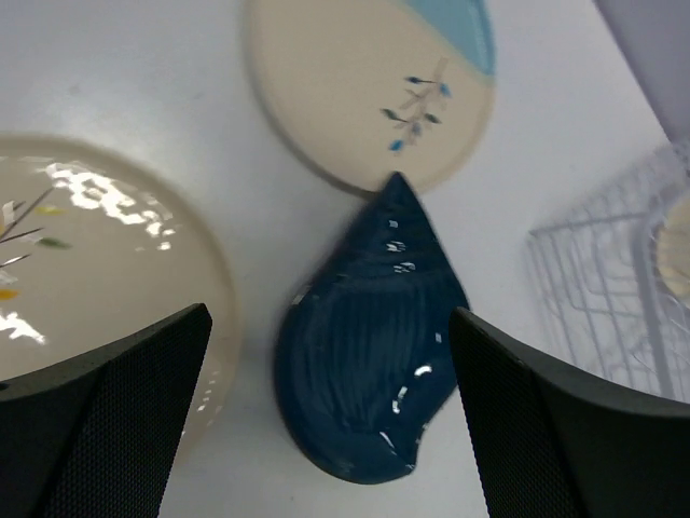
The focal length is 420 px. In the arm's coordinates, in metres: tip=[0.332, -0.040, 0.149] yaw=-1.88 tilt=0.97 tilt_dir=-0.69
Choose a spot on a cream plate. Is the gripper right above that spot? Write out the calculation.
Cream plate: at (106, 254)
Where the gripper would land: (237, 286)
Gap right in the picture ~ -0.073 m
Gap up in the picture ~ 0.020 m
Picture right, in the arm's axes = (cos(yaw), sin(yaw)) = (cos(-1.88), sin(-1.88)) = (-0.304, -0.953)
Picture up, in the arm's axes = (-sin(yaw), cos(yaw)) = (0.953, -0.304)
Move = gap right * picture right + gap up * picture up = -0.073 * (-0.304, -0.953) + 0.020 * (0.953, -0.304) = (0.041, 0.063) m
Target = tip + move = (0.332, -0.040) + (0.041, 0.063) = (0.373, 0.023) m
Length of the move = sqrt(0.041**2 + 0.063**2) = 0.075 m
Lined up (within 0.02 m)? 0.075 >= 0.02, so no
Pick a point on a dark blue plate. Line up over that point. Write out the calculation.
Dark blue plate: at (364, 375)
Where the gripper would land: (237, 286)
Gap right in the picture ~ 0.085 m
Gap up in the picture ~ -0.061 m
Picture right, in the arm's axes = (cos(yaw), sin(yaw)) = (cos(-1.88), sin(-1.88)) = (-0.304, -0.953)
Picture up, in the arm's axes = (-sin(yaw), cos(yaw)) = (0.953, -0.304)
Move = gap right * picture right + gap up * picture up = 0.085 * (-0.304, -0.953) + (-0.061) * (0.953, -0.304) = (-0.084, -0.062) m
Target = tip + move = (0.332, -0.040) + (-0.084, -0.062) = (0.248, -0.102) m
Length of the move = sqrt((-0.084)**2 + (-0.062)**2) = 0.104 m
Lined up before moving (within 0.02 m)? 0.104 >= 0.02, so no
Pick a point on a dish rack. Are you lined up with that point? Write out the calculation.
Dish rack: at (615, 321)
Where the gripper would land: (237, 286)
Gap right in the picture ~ 0.411 m
Gap up in the picture ~ -0.046 m
Picture right, in the arm's axes = (cos(yaw), sin(yaw)) = (cos(-1.88), sin(-1.88)) = (-0.304, -0.953)
Picture up, in the arm's axes = (-sin(yaw), cos(yaw)) = (0.953, -0.304)
Move = gap right * picture right + gap up * picture up = 0.411 * (-0.304, -0.953) + (-0.046) * (0.953, -0.304) = (-0.169, -0.378) m
Target = tip + move = (0.332, -0.040) + (-0.169, -0.378) = (0.163, -0.418) m
Length of the move = sqrt((-0.169)**2 + (-0.378)**2) = 0.414 m
Lined up (within 0.02 m)? 0.414 >= 0.02, so no
